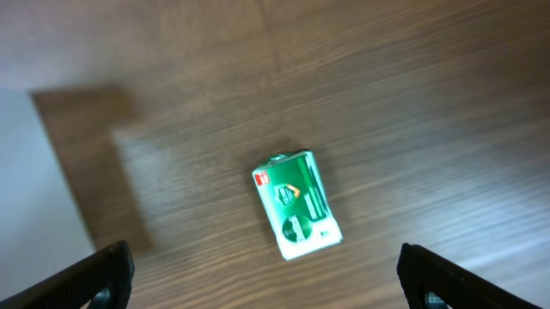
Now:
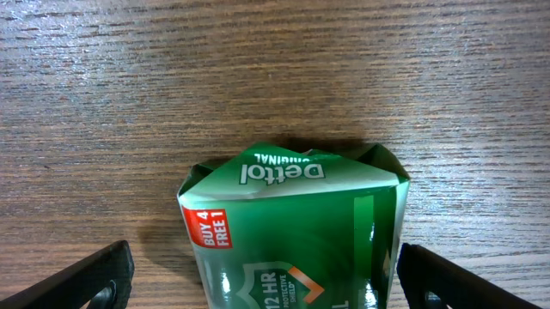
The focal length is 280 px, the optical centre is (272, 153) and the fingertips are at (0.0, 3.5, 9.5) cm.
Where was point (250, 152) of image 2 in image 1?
[269, 158]
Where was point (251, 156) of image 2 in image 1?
[269, 159]
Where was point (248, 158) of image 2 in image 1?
[269, 160]
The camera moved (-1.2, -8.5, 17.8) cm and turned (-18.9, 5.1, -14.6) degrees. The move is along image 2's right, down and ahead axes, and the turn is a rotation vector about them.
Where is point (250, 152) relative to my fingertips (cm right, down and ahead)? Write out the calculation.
Match in image 1: (269, 158)
Lens distortion: small
Without the rotation = (269, 158) rotated by (18.9, -5.1, 14.6) degrees = (254, 59)
Parallax in y = 59 - 152 = -93 px
Pixels from centre = 59 - 153 = -94 px
Depth = (focal length · move down - pixels from centre · move ahead) / parallax = (280 · (-8.5) - (-94) · 17.8) / (-93) = (-2380 - (-1673.2)) / (-93) = -706.8 / (-93) = 7.6 cm
Right of the camera = (x - centre x) · depth / focal length = (250 - 272) · 7.6 / 280 = -0.6 cm
Down from the camera = (y - centre y) · depth / focal length = (152 - 153) · 7.6 / 280 = 0.0 cm
Offset = (right, down, depth) - fingertips = (-0.6, 0.0, 7.6) - (0.0, 3.5, 9.5) = (-0.6, -3.5, -1.9) cm
Between the fingers? no
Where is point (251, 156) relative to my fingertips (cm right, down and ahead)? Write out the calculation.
Match in image 1: (269, 159)
Lens distortion: small
Without the rotation = (269, 159) rotated by (18.9, -5.1, 14.6) degrees = (254, 60)
Parallax in y = 60 - 156 = -96 px
Pixels from centre = 60 - 153 = -93 px
Depth = (focal length · move down - pixels from centre · move ahead) / parallax = (280 · (-8.5) - (-93) · 17.8) / (-96) = (-2380 - (-1655.4)) / (-96) = -724.6 / (-96) = 7.5 cm
Right of the camera = (x - centre x) · depth / focal length = (251 - 272) · 7.5 / 280 = -0.6 cm
Down from the camera = (y - centre y) · depth / focal length = (156 - 153) · 7.5 / 280 = 0.1 cm
Offset = (right, down, depth) - fingertips = (-0.6, 0.1, 7.5) - (0.0, 3.5, 9.5) = (-0.6, -3.4, -2.0) cm
Between the fingers? no
